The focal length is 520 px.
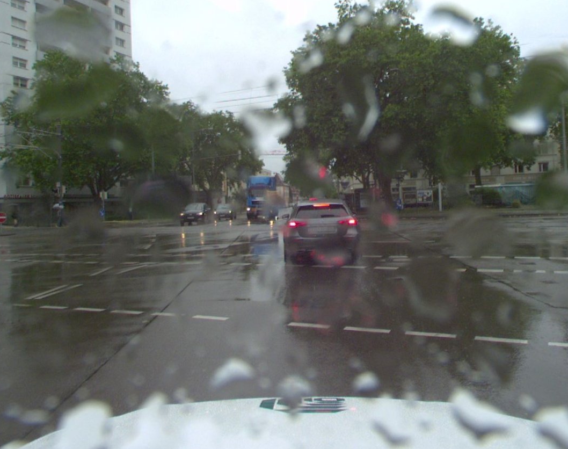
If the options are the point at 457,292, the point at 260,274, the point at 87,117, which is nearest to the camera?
the point at 457,292

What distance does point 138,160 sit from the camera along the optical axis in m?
61.7

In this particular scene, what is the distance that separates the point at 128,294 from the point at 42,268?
25.4 metres

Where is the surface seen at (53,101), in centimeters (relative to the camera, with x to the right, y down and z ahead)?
(-2772, -1467, 6286)

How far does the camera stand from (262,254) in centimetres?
1125

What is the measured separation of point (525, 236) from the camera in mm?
15352

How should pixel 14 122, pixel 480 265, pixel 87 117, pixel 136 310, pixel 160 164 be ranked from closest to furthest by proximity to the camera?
pixel 136 310 < pixel 480 265 < pixel 87 117 < pixel 160 164 < pixel 14 122

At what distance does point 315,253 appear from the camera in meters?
11.2

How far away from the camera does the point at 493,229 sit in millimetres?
18526

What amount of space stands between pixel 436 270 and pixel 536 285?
83.5 inches

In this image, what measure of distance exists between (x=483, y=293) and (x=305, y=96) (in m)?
41.0

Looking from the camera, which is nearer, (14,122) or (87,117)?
(87,117)

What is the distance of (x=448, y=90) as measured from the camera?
39.3m

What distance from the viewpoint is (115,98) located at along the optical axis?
63.2 meters

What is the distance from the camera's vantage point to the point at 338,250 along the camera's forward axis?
11088 mm

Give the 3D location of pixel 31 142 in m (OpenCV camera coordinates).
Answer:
(-31.66, -10.29, 65.73)

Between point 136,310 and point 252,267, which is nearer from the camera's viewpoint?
point 136,310

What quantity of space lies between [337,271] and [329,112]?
33235 mm

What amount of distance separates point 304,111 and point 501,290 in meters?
37.6

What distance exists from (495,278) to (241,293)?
169 inches

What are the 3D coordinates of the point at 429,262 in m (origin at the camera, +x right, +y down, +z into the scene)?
(3.12, 0.78, 11.09)

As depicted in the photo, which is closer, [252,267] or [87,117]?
[252,267]

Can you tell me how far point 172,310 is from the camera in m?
7.26
